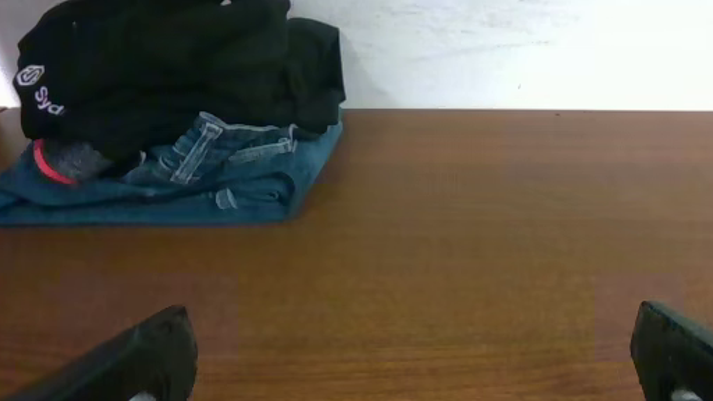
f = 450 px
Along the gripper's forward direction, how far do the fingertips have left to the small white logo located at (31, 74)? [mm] Estimated 279 millimeters.
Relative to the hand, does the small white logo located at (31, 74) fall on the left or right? The answer is left.
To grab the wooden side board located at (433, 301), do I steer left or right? Going by the photo, right.
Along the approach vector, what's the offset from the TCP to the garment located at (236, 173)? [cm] About 28.1 centimeters, forward only.
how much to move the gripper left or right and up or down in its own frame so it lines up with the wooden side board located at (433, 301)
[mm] It's 12 millimeters to the right and 157 millimeters down in the gripper's frame.
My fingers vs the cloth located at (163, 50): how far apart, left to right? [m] Looks like 0.207 meters to the left.
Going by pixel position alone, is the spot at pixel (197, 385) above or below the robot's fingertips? In the camera image, the spot at pixel (197, 385) is below the robot's fingertips.
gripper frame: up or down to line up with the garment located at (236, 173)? To aim directly at the garment located at (236, 173), the end effector must shift, in its own frame, down.
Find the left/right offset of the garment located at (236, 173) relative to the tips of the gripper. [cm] Approximately 15.9 centimeters to the left.
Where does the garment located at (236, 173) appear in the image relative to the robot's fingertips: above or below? The garment located at (236, 173) appears above the robot's fingertips in the image.
